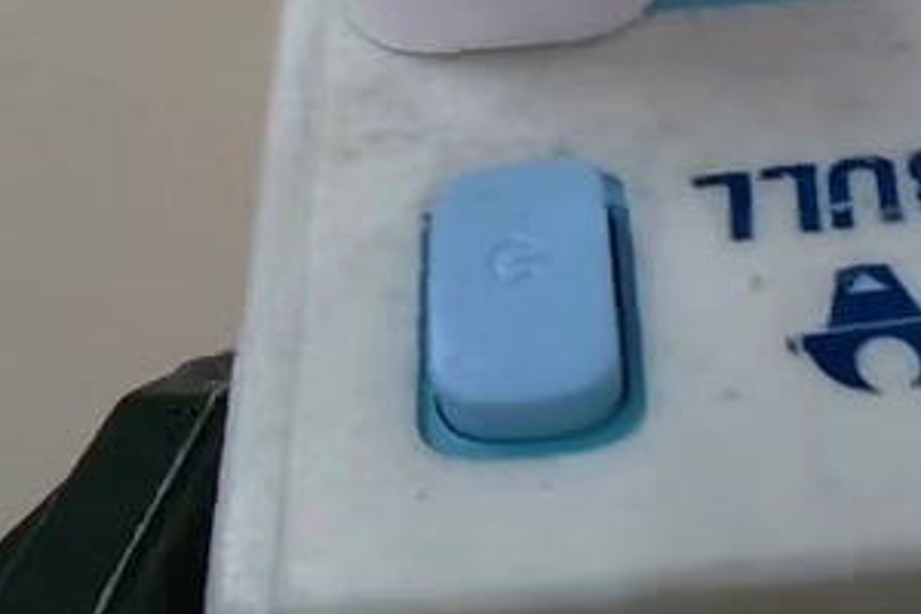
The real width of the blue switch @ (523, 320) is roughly 0.01 metres.
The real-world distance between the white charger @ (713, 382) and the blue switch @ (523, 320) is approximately 0.01 metres.
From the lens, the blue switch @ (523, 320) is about 0.07 metres away.
